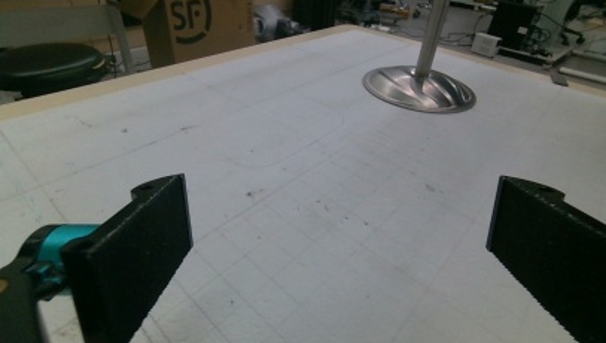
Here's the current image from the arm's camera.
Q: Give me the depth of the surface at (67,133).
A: 30.4 centimeters
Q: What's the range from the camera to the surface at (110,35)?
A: 190.2 centimeters
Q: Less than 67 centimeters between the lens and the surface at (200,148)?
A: Yes
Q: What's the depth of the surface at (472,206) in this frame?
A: 25.4 centimeters
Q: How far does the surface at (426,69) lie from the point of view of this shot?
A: 43.7 centimeters
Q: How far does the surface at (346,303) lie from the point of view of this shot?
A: 18.2 centimeters
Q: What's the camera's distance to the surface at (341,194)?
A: 25.6 centimeters
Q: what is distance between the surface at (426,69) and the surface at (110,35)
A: 206.8 centimeters
